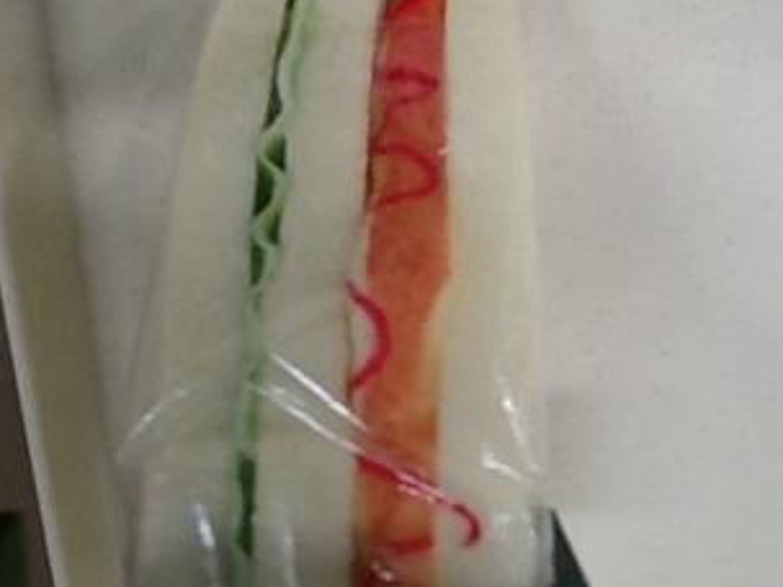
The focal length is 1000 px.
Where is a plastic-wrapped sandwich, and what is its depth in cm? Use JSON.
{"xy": [330, 459], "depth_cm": 13.4}
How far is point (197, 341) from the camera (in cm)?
13.8
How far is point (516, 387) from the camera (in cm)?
13.8
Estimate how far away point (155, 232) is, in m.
0.18
